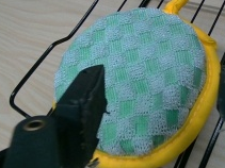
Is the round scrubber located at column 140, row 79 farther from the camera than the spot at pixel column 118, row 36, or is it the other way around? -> the spot at pixel column 118, row 36
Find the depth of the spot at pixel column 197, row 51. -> 14.1 cm
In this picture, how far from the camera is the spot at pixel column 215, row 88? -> 14.1 cm
